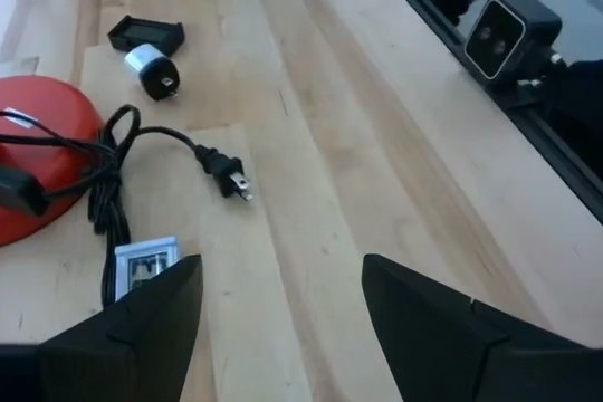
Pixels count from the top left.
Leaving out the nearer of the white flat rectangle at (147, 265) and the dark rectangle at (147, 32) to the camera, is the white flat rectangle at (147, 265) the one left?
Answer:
no
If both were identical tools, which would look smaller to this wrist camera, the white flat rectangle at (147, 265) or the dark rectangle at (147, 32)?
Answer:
the dark rectangle
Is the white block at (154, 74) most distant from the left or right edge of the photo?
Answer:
right
